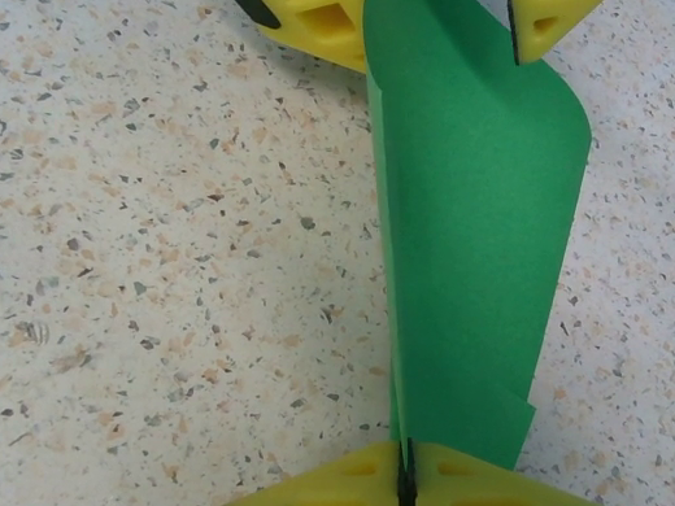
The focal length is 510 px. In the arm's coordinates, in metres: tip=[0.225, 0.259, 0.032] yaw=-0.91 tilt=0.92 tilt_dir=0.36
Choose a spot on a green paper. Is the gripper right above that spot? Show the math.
Green paper: at (482, 138)
Going straight down, the gripper lands at: (367, 473)
Error right in the image ≈ 0.032 m
Error up in the image ≈ 0.094 m
Image right, in the arm's axes = (cos(yaw), sin(yaw)) = (cos(-0.91), sin(-0.91)) = (0.614, -0.790)
Image up, in the arm's axes = (-sin(yaw), cos(yaw)) = (0.790, 0.614)
Move = error right × image right + error up × image up = 0.032 × (0.614, -0.790) + 0.094 × (0.790, 0.614) = (0.094, 0.032) m
New position = tip + move = (0.225, 0.259) + (0.094, 0.032) = (0.319, 0.291) m
Length of the move = √(0.094² + 0.032²) = 0.099 m
Lined up (within 0.02 m)? 0.099 ≥ 0.02, so no
